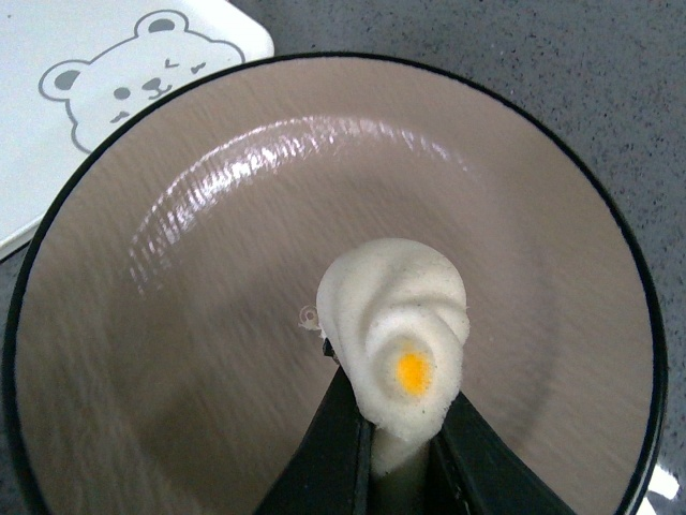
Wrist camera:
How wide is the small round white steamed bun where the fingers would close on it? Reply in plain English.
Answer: The physical width of the small round white steamed bun comes out to 2.5 centimeters.
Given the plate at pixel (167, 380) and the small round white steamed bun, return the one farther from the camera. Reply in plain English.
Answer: From the camera's viewpoint, the farther of the plate at pixel (167, 380) and the small round white steamed bun is the plate.
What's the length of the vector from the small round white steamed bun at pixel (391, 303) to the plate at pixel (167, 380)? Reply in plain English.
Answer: A straight line from the small round white steamed bun at pixel (391, 303) to the plate at pixel (167, 380) would be 10.7 centimeters long.
